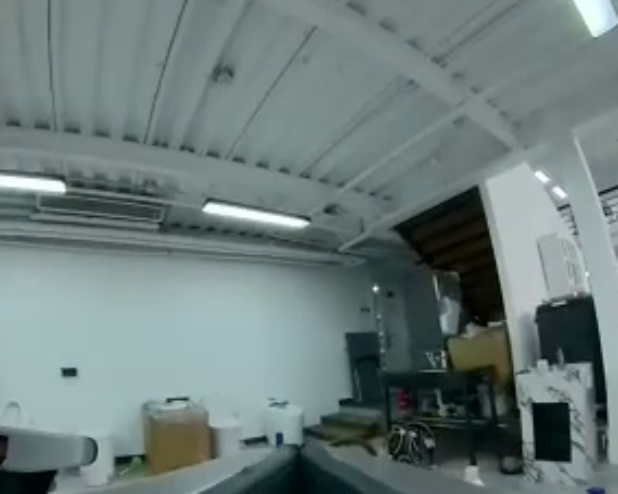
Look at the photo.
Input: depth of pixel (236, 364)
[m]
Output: Depth: 4.03 m.
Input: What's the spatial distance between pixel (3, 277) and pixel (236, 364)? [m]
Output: It's about 3.01 m.
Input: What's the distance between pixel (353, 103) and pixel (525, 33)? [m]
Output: The distance is about 1.32 m.
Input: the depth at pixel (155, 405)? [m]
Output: About 3.12 m.
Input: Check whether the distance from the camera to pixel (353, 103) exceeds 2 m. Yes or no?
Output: Yes
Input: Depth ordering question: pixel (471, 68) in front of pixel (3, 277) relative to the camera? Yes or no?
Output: Yes
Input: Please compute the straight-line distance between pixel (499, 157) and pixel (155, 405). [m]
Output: Just about 4.35 m.
